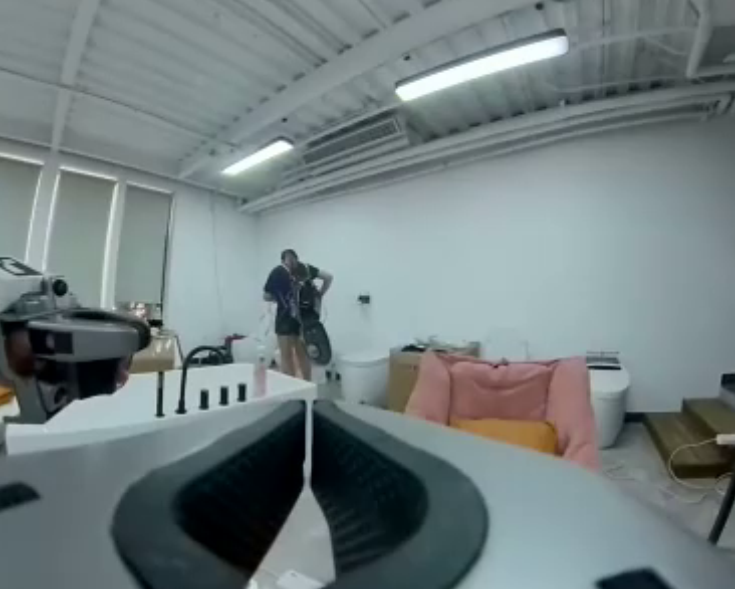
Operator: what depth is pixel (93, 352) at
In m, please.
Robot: 0.19 m.
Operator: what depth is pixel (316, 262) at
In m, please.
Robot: 4.26 m.
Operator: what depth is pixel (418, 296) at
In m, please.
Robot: 3.41 m.
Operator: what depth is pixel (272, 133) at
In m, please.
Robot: 2.98 m.
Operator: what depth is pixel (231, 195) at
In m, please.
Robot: 4.51 m.
